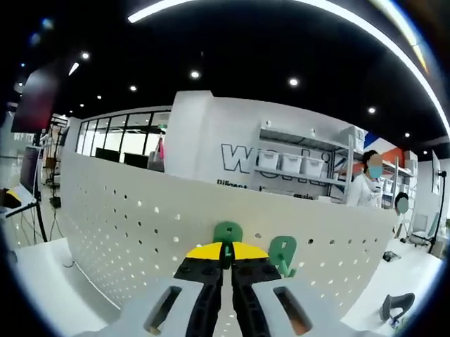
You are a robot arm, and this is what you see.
The estimated width of the green hook is 26mm.
